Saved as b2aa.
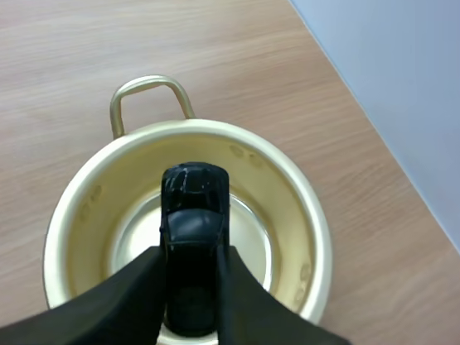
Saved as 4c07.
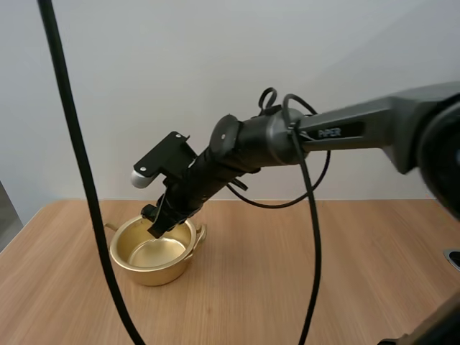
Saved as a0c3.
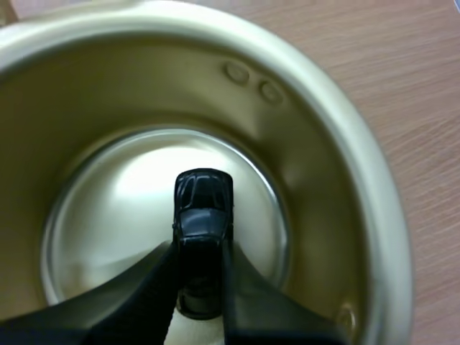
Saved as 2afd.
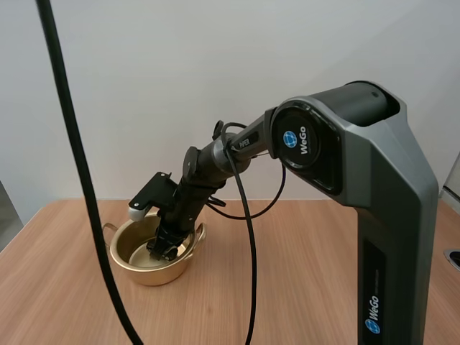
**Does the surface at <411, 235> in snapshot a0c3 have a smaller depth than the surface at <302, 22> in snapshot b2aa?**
yes

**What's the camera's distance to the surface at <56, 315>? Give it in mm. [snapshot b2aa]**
65 mm

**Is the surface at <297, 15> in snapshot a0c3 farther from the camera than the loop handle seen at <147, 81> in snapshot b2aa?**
no

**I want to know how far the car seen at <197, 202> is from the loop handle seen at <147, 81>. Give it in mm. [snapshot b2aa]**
131 mm

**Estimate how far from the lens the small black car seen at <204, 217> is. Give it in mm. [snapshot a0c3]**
113 mm

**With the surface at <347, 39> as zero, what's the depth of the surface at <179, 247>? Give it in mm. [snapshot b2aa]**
-219 mm

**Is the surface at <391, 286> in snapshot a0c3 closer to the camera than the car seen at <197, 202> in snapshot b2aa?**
yes

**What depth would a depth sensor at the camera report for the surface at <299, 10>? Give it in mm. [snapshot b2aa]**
388 mm

